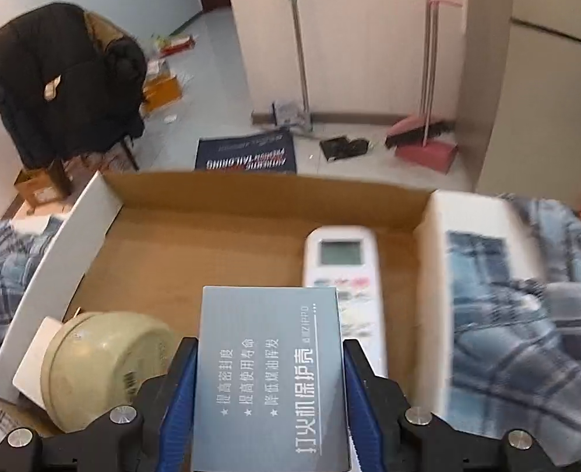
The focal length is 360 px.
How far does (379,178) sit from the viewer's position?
53.39 inches

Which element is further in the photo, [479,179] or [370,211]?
[479,179]

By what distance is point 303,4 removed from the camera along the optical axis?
1191 mm

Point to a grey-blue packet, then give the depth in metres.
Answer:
(270,379), 0.102 metres

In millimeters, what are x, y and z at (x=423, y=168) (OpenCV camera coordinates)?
(541, -278, 1371)

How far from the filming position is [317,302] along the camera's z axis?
0.119 meters

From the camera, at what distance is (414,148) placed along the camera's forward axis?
53.48 inches

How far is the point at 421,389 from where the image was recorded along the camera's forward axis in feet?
0.492

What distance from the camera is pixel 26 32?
33.92 inches

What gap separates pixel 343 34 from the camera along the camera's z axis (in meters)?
1.264

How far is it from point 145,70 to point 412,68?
3.456ft

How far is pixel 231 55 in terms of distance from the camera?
240.1cm

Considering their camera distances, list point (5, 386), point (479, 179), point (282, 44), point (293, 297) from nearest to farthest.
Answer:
1. point (293, 297)
2. point (5, 386)
3. point (479, 179)
4. point (282, 44)

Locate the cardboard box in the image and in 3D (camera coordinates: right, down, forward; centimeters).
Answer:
(245, 198), at (-3.0, -2.5, 23.3)

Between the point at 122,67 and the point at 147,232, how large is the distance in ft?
3.682

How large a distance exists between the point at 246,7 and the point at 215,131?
2.133 feet

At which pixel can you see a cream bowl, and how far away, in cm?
(104, 360), 12.0 cm

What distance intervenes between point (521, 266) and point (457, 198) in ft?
0.254

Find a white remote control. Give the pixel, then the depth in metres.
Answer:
[342, 256], 0.198 metres

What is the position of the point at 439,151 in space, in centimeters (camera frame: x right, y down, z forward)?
(60.4, -34.7, 134.0)
